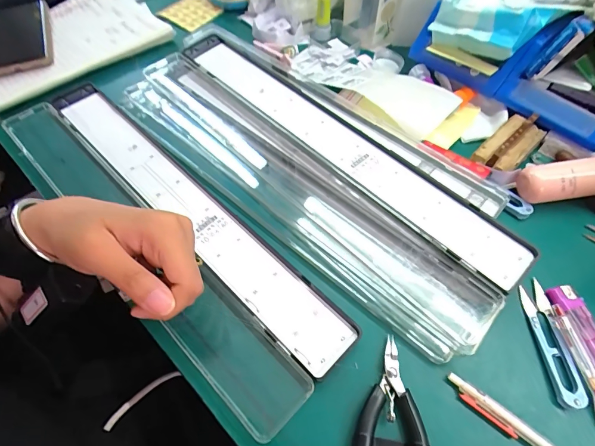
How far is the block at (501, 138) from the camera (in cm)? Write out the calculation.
Edges: (481, 164), (533, 116)
Actual span ≈ 7.5 cm
Span in pixels = √((533 − 481)² + (164 − 116)²) = 71 px
Focal length ≈ 360 px
Distance from the camera = focal length × actual span / span in pixels = 360 × 7.5 / 71 = 38.0 cm
